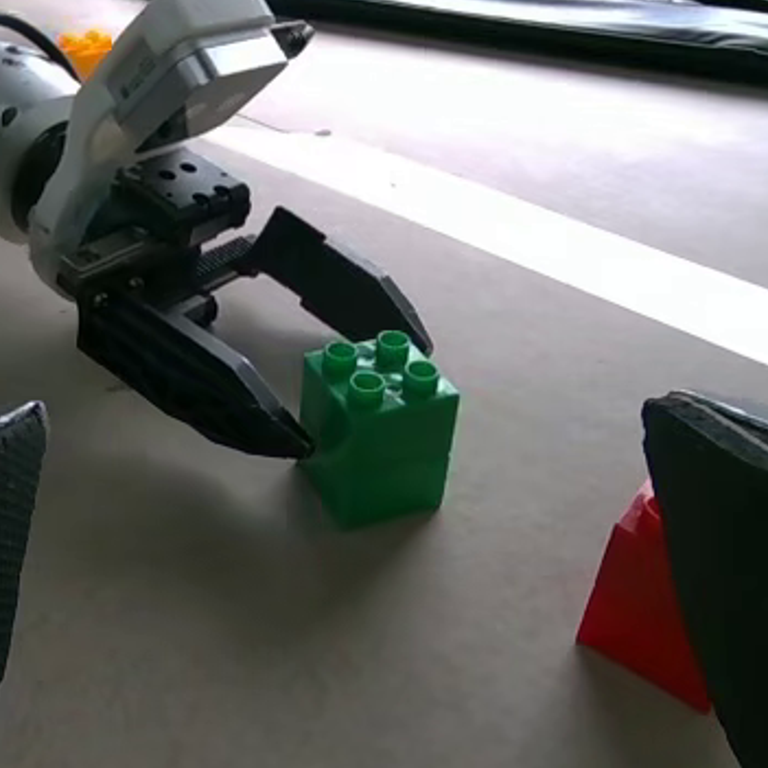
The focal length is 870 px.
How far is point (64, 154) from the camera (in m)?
0.26
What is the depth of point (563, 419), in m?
0.27
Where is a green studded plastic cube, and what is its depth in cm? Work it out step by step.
Position in the image: (377, 401)
Edges: (376, 340), (384, 520)
Size in pixels = √((384 - 376)² + (520 - 340)²) = 180 px
Physical size ≈ 4.9 cm
Distance = focal length · physical size / size in pixels = 870 · 4.9 / 180 = 23.7 cm
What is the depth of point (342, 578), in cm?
21.7
